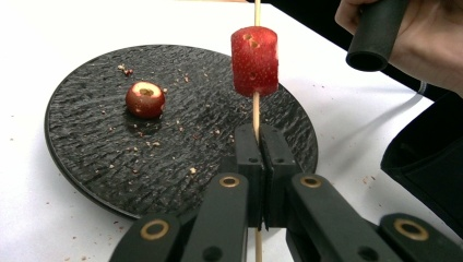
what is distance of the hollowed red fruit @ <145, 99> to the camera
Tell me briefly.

The range from the camera to the hollowed red fruit @ <145, 99> is 7.1 inches.

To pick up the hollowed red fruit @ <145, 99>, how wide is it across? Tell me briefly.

Side to side, the width of the hollowed red fruit @ <145, 99> is about 1.1 inches.

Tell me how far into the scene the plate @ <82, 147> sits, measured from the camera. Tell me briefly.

Along the camera's viewing axis, the plate @ <82, 147> is 5.8 inches out.

